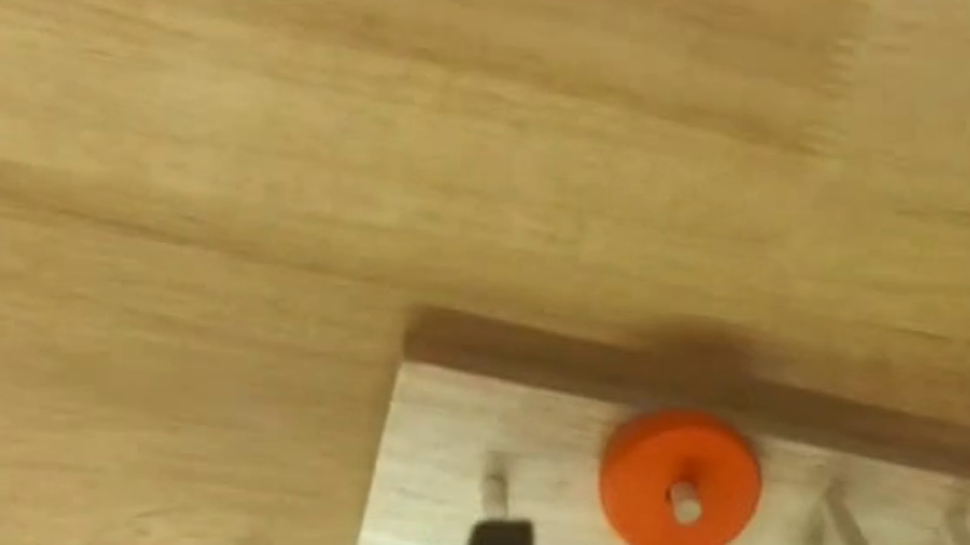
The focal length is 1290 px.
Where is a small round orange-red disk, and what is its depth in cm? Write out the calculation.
Position in the image: (679, 470)
Endpoints: (600, 485), (760, 485)
Apparent size = 760 − 600 = 160 px
Physical size ≈ 3.5 cm
Depth = focal length × physical size / apparent size = 1290 × 3.5 / 160 = 28.2 cm
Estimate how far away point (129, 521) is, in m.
0.296
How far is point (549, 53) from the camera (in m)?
0.261
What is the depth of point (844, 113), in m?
0.275
